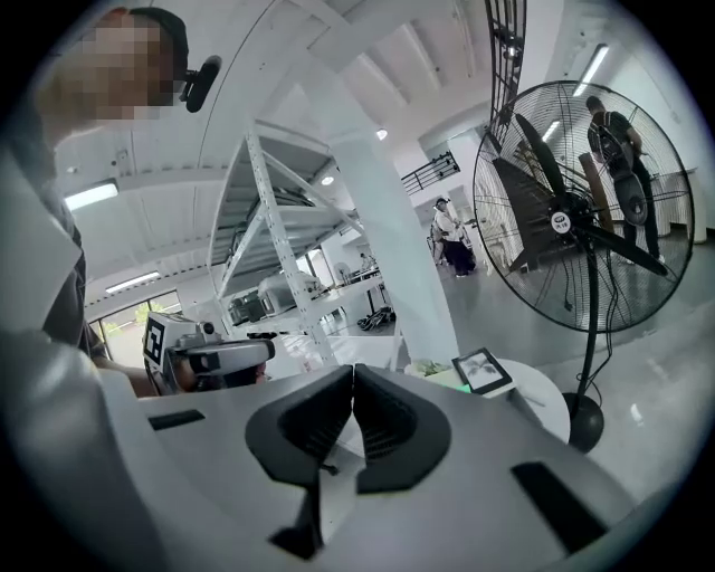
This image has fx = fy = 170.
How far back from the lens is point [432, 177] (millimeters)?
approx. 4572mm

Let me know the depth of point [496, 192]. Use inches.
approx. 84.0in

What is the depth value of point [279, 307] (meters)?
approx. 1.107m

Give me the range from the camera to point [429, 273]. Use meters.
approx. 0.908m

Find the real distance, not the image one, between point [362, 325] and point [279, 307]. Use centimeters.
approx. 191.5cm

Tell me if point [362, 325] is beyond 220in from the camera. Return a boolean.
false

